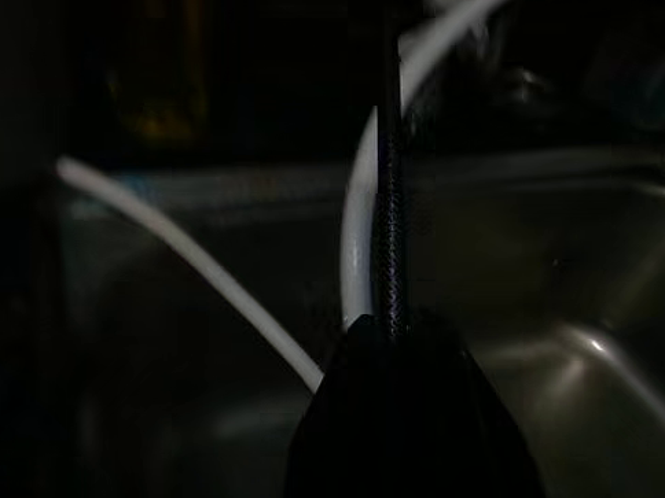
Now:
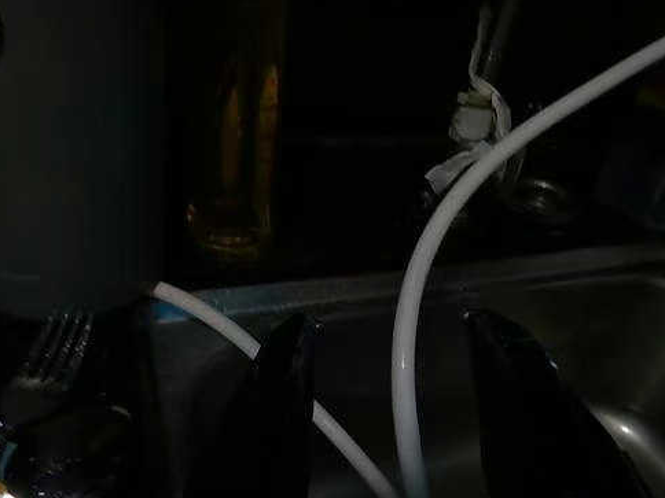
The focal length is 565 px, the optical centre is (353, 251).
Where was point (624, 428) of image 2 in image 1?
[593, 343]
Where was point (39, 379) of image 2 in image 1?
out of view
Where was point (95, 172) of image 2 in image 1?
out of view
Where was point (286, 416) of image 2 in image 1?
on the gripper
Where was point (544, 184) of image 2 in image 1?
[529, 75]
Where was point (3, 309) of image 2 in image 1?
out of view
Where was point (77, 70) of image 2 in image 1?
out of view
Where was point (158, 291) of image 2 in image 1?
[64, 170]
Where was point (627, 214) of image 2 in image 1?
[616, 113]
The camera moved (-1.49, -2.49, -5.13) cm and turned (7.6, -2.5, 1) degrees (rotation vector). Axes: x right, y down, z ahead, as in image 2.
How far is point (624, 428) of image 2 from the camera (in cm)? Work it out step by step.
Same point in image 1: (593, 343)
Lens distortion: small
Corrected for the turn = (593, 343) rotated by (-7.6, 2.5, -1) degrees = (633, 420)
Parallax in x = 633 - 624 = 9 px, too small to triangulate
Depth ~ 57.6 cm
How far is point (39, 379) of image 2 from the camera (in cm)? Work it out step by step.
Same point in image 1: out of view, so can't triangulate
Depth ~ 25.1 cm
